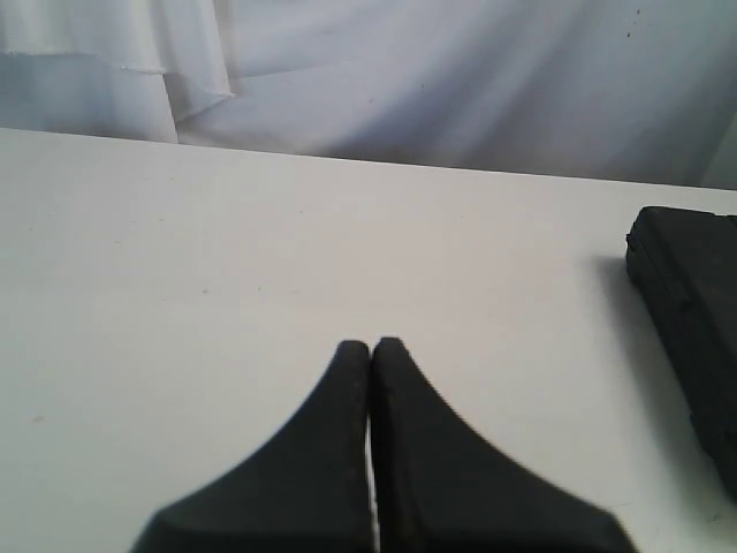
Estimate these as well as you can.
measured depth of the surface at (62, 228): 51.7 centimetres
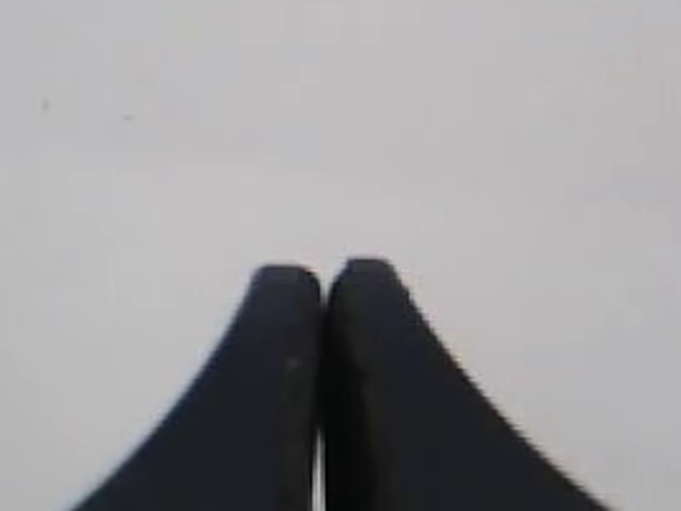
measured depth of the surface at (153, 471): 8.1 centimetres
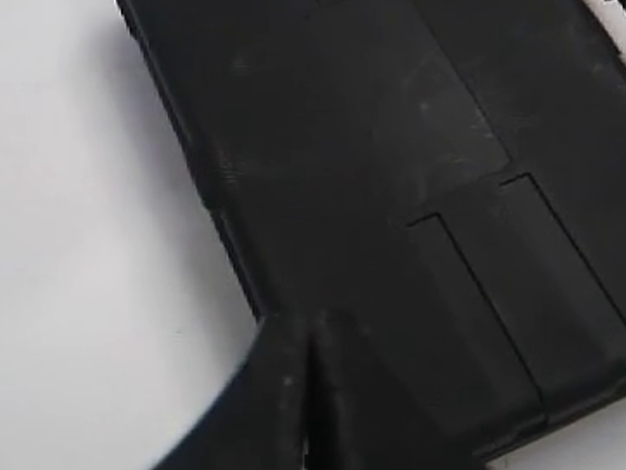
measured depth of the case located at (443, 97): 32.7 centimetres
